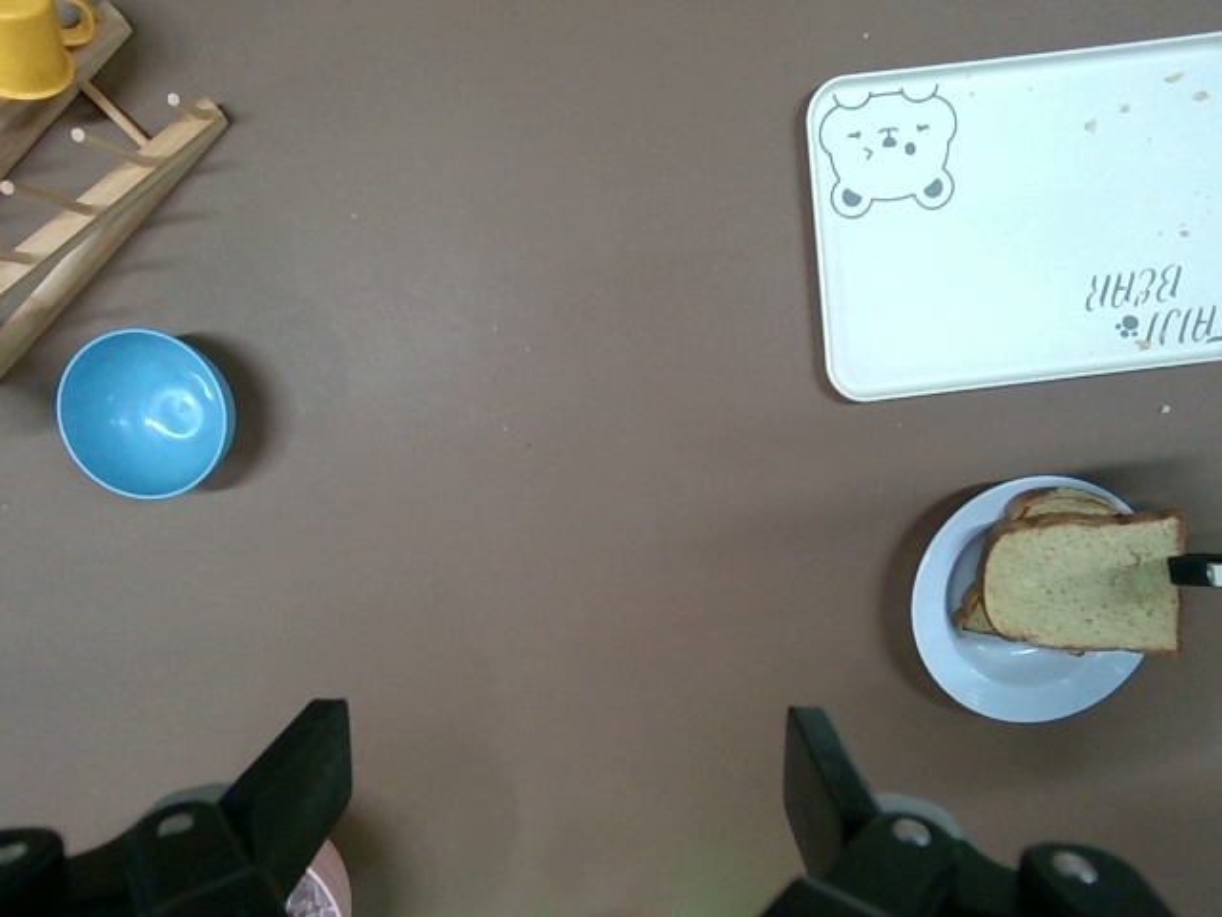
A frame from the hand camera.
Someone directly in front of the camera, looking back at it, wants to face the round blue bowl near (142, 405). Should they turn left or right?
right

Is a small leftward camera yaw a good way to centre the white plate near (1020, 209)?
no

